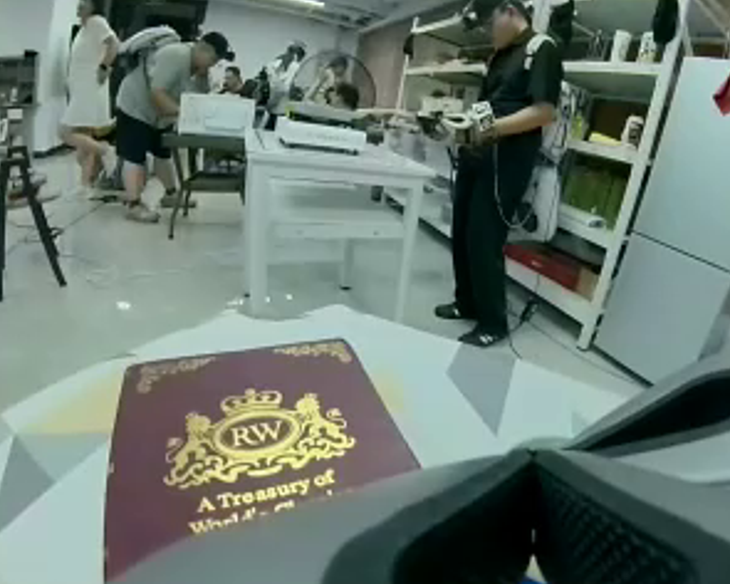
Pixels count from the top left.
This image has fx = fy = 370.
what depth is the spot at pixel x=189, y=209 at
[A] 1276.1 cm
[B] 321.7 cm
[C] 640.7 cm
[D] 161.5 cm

[B] 321.7 cm

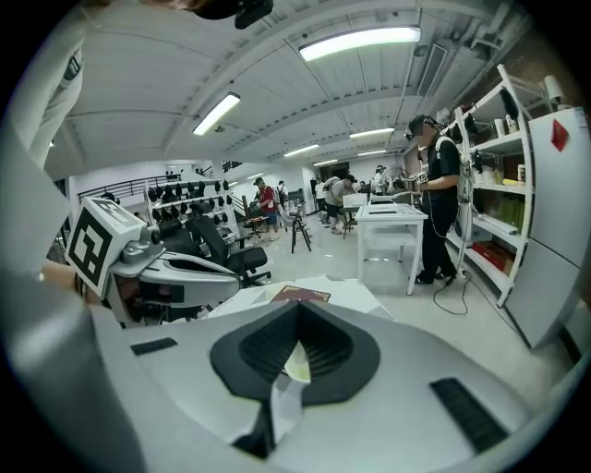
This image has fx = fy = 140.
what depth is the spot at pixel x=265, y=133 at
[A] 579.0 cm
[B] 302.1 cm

[B] 302.1 cm

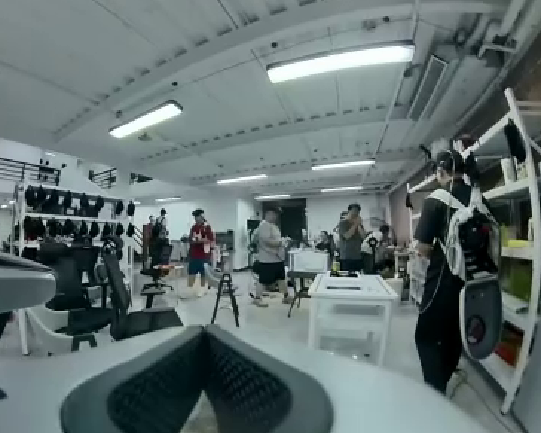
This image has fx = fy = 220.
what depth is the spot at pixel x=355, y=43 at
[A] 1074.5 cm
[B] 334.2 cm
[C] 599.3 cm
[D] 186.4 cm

[D] 186.4 cm

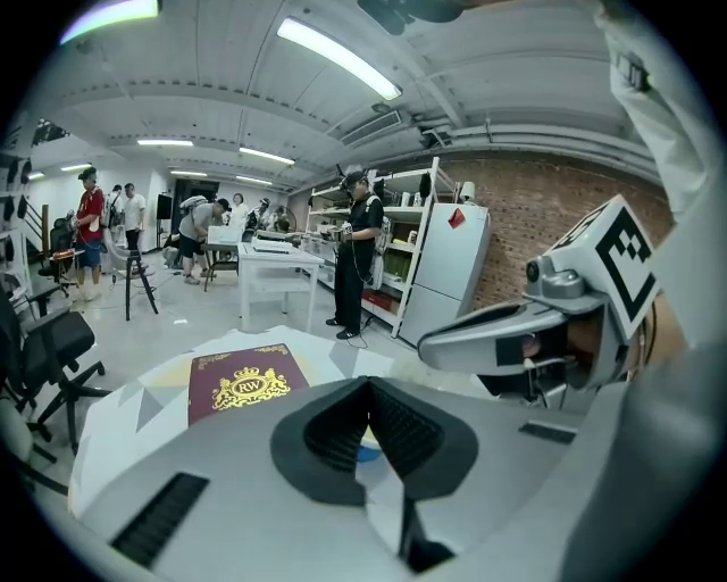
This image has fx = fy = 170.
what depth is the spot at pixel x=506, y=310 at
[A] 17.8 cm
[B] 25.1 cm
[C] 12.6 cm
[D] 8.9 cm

[C] 12.6 cm

